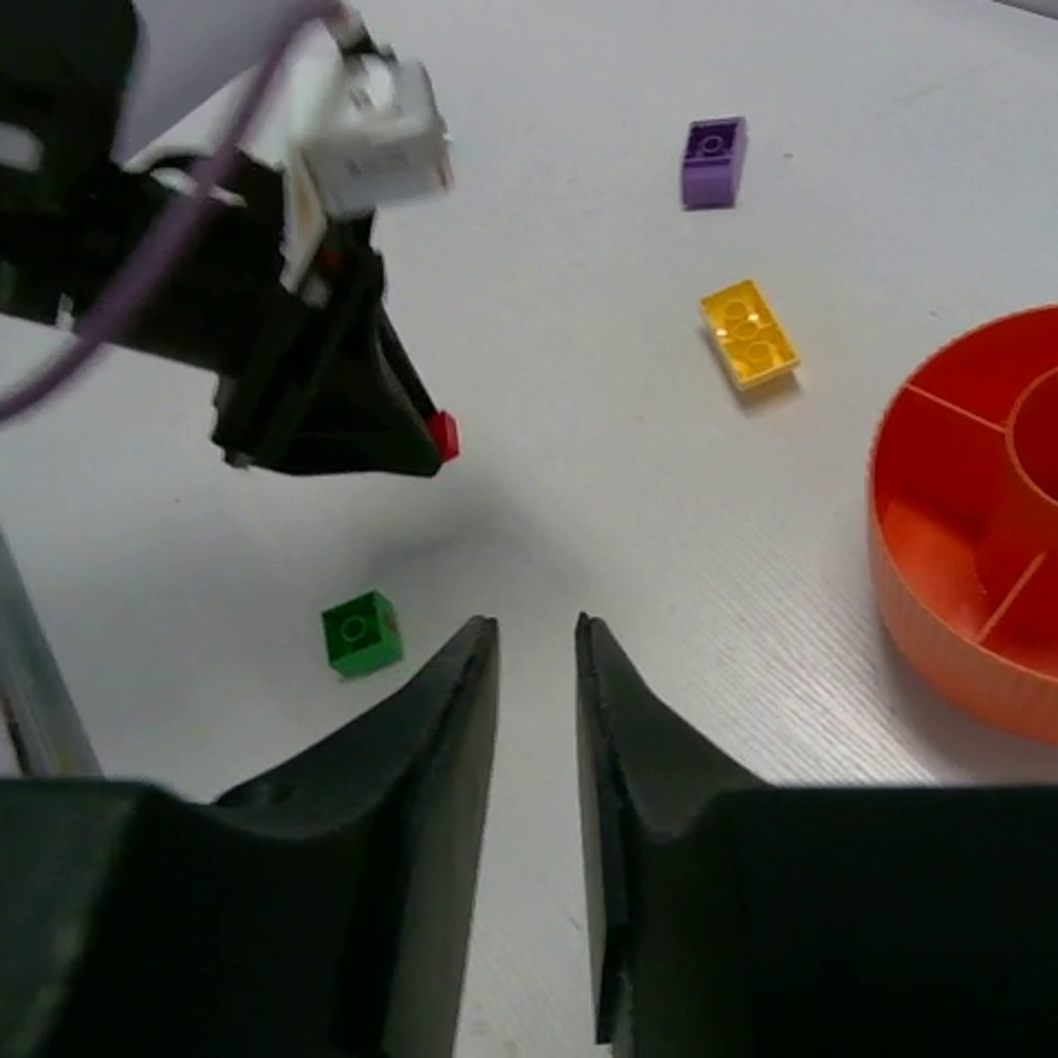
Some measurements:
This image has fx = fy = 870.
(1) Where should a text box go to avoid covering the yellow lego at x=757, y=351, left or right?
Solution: left
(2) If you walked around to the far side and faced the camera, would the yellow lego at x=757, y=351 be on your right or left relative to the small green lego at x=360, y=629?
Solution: left
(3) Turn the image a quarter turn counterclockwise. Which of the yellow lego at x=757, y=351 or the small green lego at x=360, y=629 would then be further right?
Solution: the small green lego
